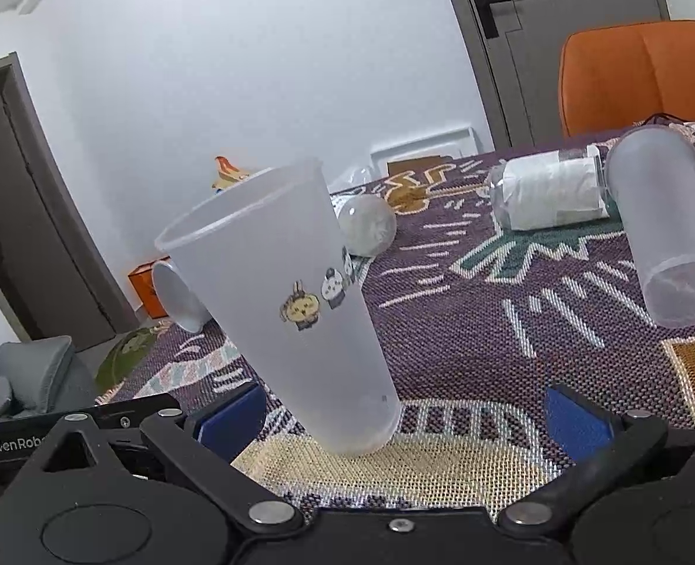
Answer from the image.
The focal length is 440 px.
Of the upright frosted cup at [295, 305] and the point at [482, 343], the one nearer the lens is the upright frosted cup at [295, 305].
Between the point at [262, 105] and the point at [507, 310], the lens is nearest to the point at [507, 310].
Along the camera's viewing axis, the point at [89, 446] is 0.073 m out.
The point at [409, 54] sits 1.544 m from the camera.
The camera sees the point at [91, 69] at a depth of 1.900 m.
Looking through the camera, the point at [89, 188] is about 2.322 m away.
